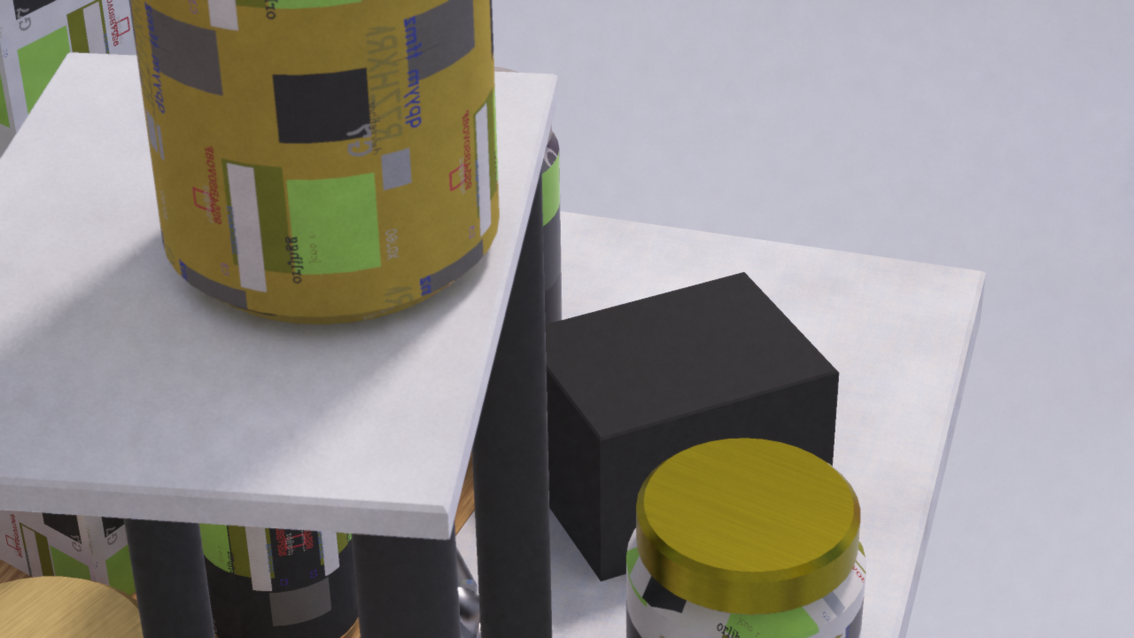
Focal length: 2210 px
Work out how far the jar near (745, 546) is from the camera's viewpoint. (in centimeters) 58.2 cm from the camera.
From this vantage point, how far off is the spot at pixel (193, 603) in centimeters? Approximately 61.5 cm.
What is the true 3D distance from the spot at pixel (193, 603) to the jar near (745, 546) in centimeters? About 15.6 cm, straight-line.
